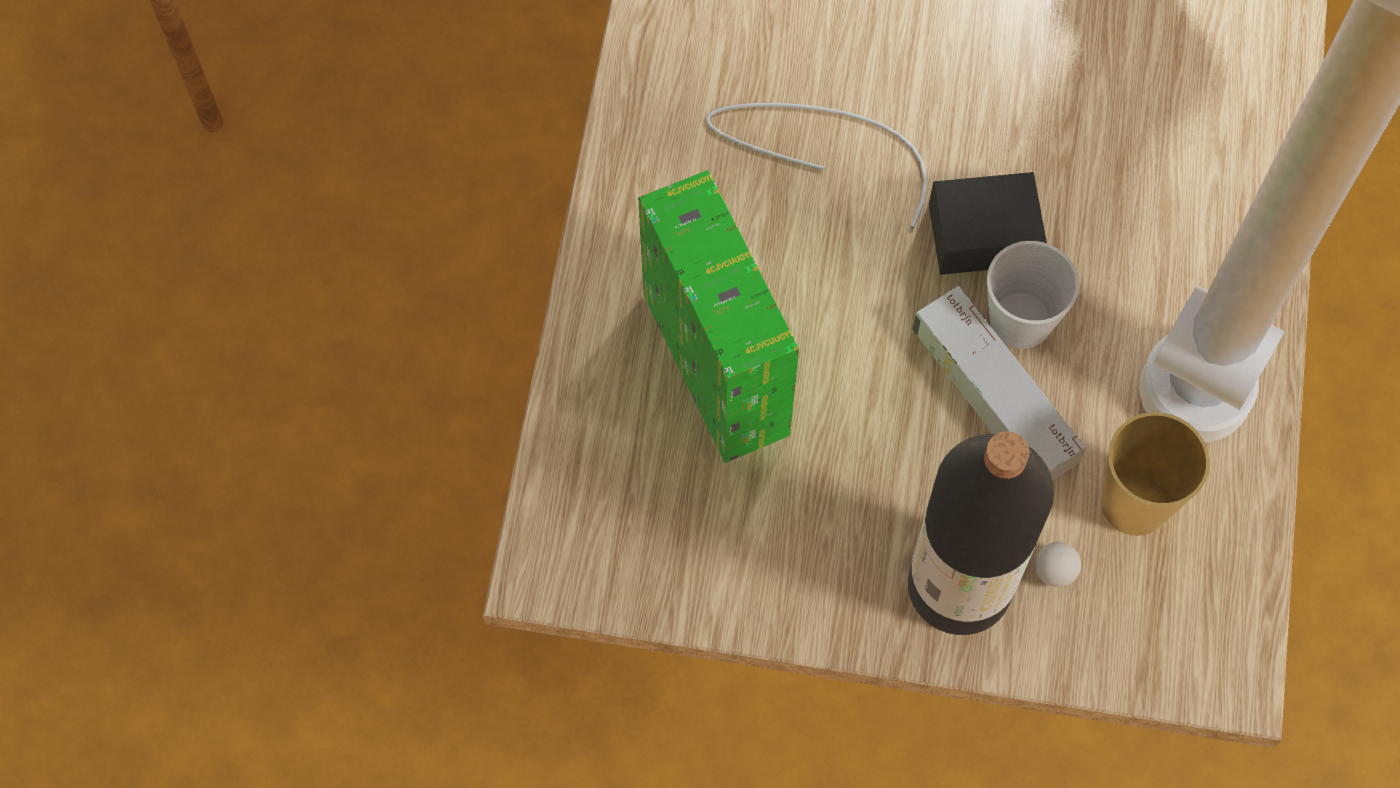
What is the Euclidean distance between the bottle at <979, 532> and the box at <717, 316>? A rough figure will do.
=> 0.3 metres.
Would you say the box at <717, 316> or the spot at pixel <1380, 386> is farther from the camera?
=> The spot at pixel <1380, 386>.
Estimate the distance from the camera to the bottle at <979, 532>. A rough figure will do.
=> 1.6 metres.
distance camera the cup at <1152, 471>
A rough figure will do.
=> 1.9 metres.
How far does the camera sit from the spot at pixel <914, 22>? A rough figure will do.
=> 2.1 metres.
